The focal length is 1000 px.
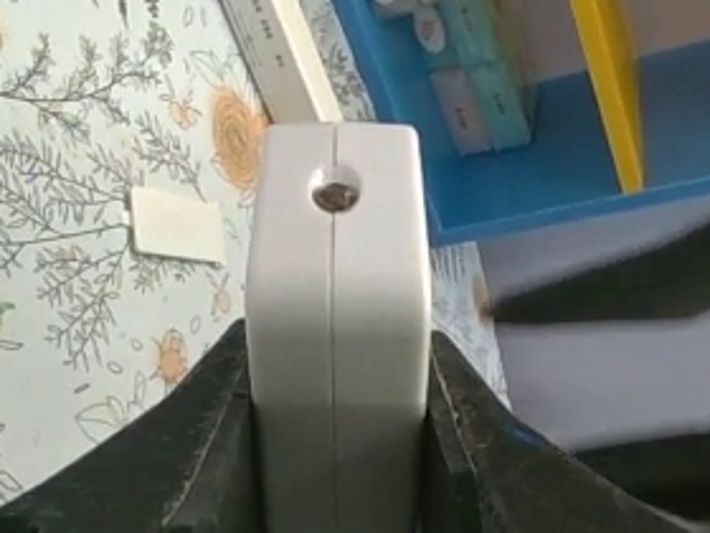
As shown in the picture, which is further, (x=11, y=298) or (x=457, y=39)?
(x=457, y=39)

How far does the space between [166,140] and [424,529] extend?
0.284m

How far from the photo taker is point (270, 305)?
0.104 meters

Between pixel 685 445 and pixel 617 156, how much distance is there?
0.424 metres

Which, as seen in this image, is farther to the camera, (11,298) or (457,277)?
(457,277)

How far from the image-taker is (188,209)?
0.383 meters

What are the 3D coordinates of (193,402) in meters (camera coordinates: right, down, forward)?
(-0.018, 0.015, 0.109)

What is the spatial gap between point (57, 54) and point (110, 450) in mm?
258

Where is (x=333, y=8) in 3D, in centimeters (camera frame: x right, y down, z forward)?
(-1.3, -15.1, 57.7)

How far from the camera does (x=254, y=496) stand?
12.0cm

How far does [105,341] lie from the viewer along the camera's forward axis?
0.324 metres

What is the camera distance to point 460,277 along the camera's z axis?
71.9 centimetres

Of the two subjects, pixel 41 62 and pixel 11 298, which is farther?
pixel 41 62

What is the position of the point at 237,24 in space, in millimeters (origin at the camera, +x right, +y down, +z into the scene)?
(-53, -110, 446)

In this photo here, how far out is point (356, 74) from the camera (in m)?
0.595

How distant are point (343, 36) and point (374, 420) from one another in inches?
19.49

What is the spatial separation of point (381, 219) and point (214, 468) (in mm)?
34

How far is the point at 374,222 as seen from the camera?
109 mm

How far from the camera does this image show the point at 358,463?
0.116 metres

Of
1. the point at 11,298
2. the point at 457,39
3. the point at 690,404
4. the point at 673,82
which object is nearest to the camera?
the point at 11,298

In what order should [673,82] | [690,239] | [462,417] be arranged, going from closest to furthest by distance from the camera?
[462,417], [690,239], [673,82]

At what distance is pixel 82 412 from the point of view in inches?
12.08
